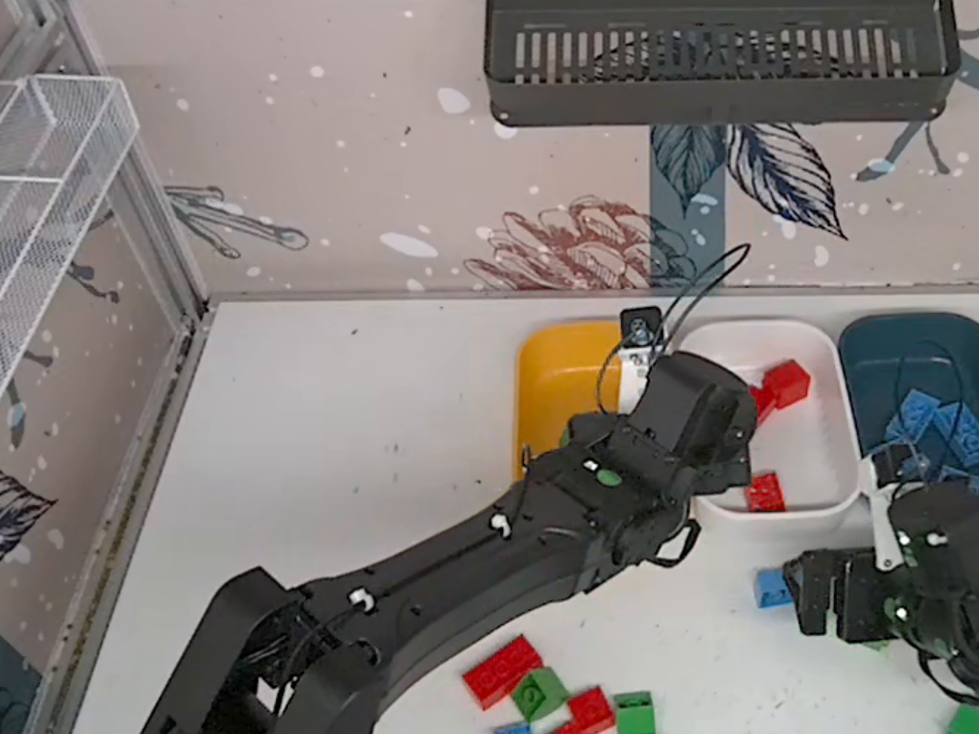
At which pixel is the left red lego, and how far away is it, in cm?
(493, 680), 91.2 cm
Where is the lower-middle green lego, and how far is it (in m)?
(634, 708), 0.897 m
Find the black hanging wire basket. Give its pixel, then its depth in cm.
(567, 46), 95.8 cm
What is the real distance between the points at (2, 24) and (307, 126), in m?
0.276
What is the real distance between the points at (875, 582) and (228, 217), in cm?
82.3
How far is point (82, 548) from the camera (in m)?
1.078
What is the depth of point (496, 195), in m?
1.172
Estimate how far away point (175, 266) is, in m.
1.217
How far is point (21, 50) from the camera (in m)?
0.942
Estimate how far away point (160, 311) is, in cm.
124.4
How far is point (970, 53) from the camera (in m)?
1.062
